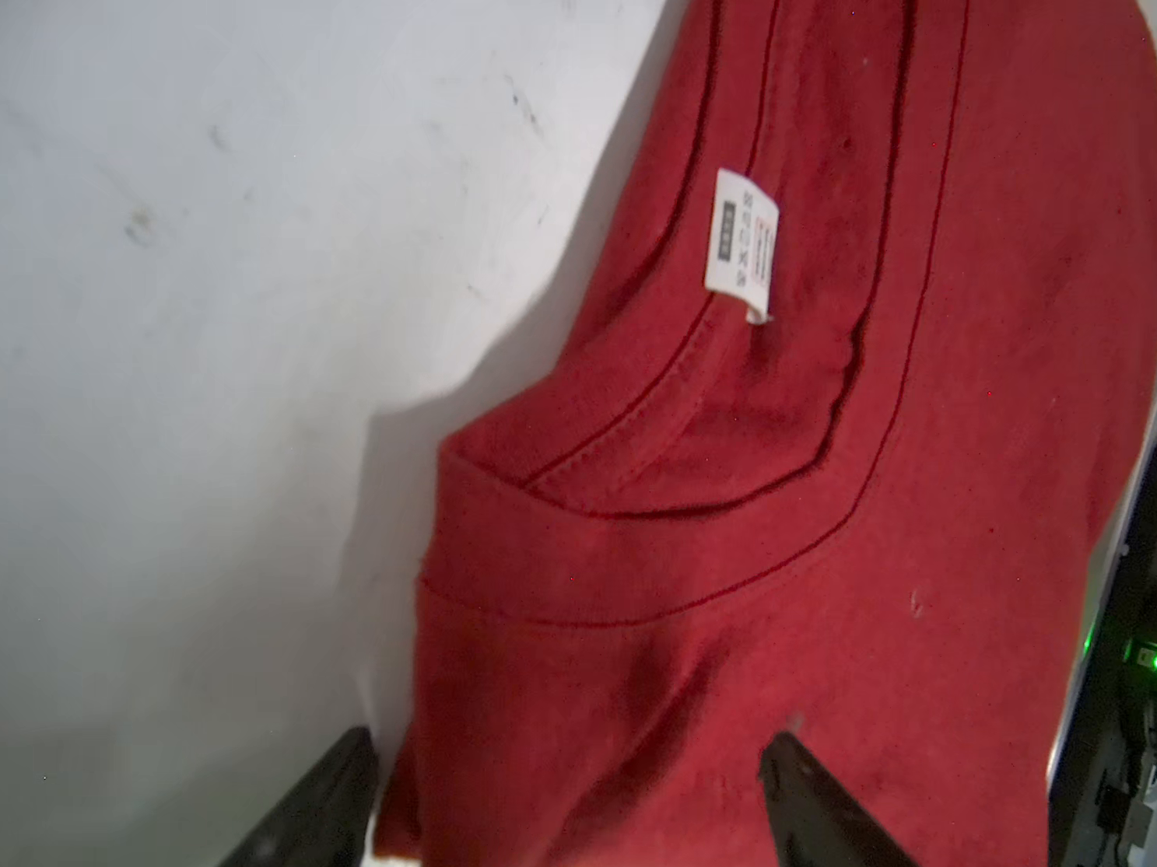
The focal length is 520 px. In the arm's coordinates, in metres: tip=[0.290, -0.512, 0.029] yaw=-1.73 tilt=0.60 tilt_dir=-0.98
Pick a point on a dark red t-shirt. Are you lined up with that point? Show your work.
Dark red t-shirt: at (764, 529)
Going straight down, the gripper lands at: (563, 740)
Offset right in the picture ≈ 0.050 m
Offset up in the picture ≈ 0.033 m
Picture right, in the arm's axes = (cos(yaw), sin(yaw)) = (cos(-1.73), sin(-1.73)) = (-0.159, -0.987)
Picture up, in the arm's axes = (-sin(yaw), cos(yaw)) = (0.987, -0.159)
Move = offset right × picture right + offset up × picture up = 0.050 × (-0.159, -0.987) + 0.033 × (0.987, -0.159) = (0.025, -0.055) m
Goal = tip + move = (0.290, -0.512) + (0.025, -0.055) = (0.315, -0.567) m
Distance to move = √(0.025² + (-0.055)²) = 0.060 m
Lined up (within 0.02 m)? 0.060 ≥ 0.02, so no
